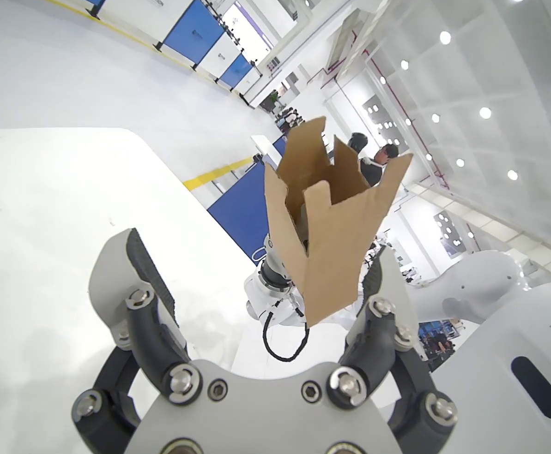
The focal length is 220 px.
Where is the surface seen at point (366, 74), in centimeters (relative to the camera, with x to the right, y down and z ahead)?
(278.4, -463.8, 687.2)

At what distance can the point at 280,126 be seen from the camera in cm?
724.4

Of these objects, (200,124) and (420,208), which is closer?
(200,124)

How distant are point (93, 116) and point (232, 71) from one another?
4825 millimetres

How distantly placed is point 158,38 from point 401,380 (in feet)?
16.646

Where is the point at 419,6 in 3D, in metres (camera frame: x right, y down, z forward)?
(3.010, -4.608, 4.461)

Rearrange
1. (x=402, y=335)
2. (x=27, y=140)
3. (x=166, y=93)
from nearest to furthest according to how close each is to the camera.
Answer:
(x=402, y=335) < (x=27, y=140) < (x=166, y=93)

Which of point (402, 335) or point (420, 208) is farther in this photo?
point (420, 208)

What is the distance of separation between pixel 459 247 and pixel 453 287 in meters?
7.853

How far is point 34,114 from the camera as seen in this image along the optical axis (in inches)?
43.91

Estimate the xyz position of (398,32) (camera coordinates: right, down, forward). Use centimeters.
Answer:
(300.2, -474.9, 535.7)

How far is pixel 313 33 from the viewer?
5464mm

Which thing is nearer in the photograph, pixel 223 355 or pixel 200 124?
pixel 223 355

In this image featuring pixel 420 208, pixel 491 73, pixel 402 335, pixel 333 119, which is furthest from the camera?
pixel 333 119

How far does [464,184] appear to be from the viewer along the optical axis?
6.424 metres

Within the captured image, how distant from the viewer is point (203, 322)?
1.424 feet

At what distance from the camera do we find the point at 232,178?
2942 mm

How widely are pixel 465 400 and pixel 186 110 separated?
3.662 m

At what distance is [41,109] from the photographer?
116.7cm

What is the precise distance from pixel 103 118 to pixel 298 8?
20.602 ft

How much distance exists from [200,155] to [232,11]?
5.235 m

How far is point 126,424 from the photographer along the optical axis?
0.190 feet

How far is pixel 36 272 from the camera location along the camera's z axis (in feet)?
0.844
